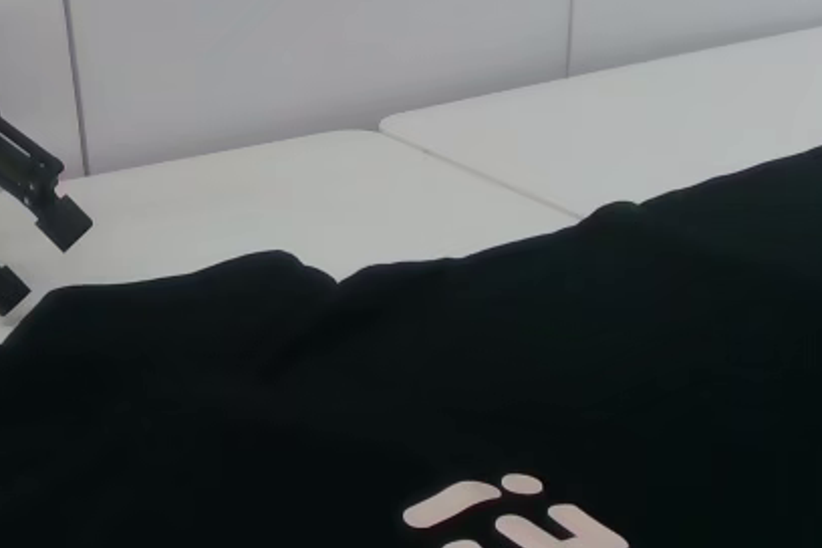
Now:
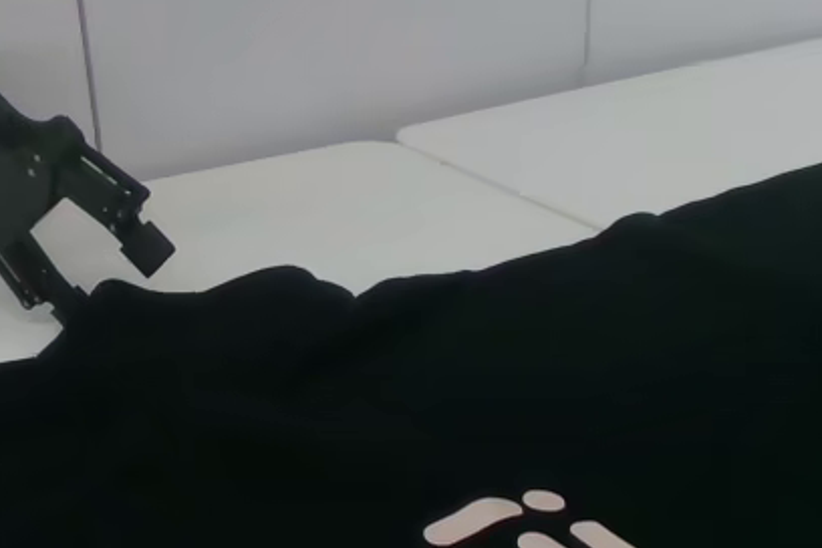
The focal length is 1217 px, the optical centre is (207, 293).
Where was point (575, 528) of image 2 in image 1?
[552, 511]
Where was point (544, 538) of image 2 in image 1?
[522, 521]
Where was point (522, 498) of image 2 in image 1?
[501, 482]
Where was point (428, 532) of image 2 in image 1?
[407, 515]
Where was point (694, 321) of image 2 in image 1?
[673, 308]
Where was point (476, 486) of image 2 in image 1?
[457, 470]
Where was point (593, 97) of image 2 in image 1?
[577, 87]
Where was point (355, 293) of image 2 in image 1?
[338, 279]
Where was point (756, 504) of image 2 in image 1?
[732, 487]
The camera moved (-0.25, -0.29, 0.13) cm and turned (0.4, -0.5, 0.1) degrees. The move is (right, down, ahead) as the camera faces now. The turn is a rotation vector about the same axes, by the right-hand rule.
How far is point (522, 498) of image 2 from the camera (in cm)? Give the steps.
In image 1: (501, 482)
Lens distortion: small
Without the rotation = (501, 482) rotated by (-0.4, 0.5, -0.1) degrees = (513, 491)
Disparity in x = 513 - 522 = -9 px, too small to triangulate
Depth by eye ≈ 42.9 cm
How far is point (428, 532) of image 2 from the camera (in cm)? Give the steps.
In image 1: (407, 515)
Lens distortion: small
Without the rotation = (407, 515) rotated by (-0.4, 0.5, -0.1) degrees = (419, 524)
Disparity in x = 419 - 428 = -9 px, too small to triangulate
Depth by eye ≈ 41.4 cm
